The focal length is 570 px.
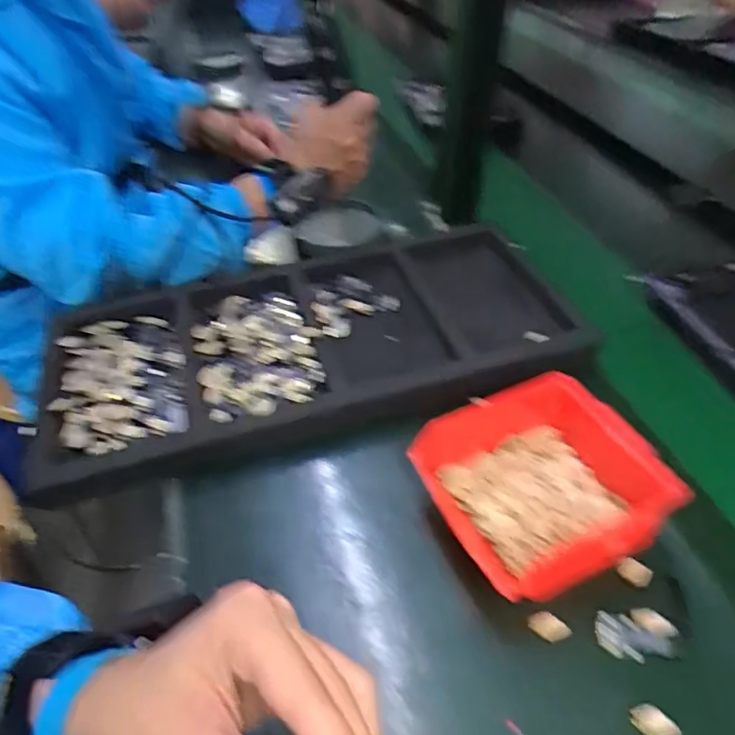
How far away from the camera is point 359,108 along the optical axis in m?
0.635

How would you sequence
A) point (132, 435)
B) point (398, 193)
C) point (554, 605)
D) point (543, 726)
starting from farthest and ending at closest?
point (398, 193), point (132, 435), point (554, 605), point (543, 726)

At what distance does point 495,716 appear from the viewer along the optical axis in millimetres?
333

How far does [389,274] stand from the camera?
23.87 inches

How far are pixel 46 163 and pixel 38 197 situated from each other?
0.123 feet

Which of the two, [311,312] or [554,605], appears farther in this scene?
[311,312]

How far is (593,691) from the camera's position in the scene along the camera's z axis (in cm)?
33.2

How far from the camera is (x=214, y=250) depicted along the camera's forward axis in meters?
0.603

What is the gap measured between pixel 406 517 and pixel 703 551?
0.205 meters

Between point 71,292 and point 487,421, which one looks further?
point 71,292

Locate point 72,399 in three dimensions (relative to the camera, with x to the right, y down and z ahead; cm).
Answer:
(-26.0, 2.8, 49.9)

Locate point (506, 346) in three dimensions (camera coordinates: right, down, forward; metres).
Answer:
(0.124, -0.019, 0.504)

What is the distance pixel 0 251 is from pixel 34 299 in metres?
0.125

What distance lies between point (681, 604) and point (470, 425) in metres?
0.176

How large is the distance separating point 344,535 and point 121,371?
252 mm

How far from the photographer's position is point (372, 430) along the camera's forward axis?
0.468 m

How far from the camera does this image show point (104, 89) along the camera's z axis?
74.9cm

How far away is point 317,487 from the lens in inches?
18.23

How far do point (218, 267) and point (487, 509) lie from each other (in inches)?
14.92

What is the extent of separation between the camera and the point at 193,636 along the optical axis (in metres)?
0.227

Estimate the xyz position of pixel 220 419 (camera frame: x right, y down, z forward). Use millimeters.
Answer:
(-121, 43, 467)

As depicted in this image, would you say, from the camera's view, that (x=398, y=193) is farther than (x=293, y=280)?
Yes

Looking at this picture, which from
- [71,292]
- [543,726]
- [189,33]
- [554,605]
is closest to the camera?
[543,726]
